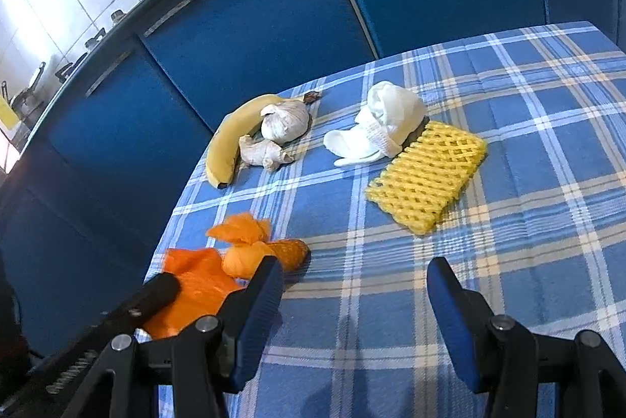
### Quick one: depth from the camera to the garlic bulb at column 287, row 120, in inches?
12.1

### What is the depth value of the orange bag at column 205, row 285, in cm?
16.2

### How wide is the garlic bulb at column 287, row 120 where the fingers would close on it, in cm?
5.3

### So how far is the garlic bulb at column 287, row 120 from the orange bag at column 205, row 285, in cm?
19.1

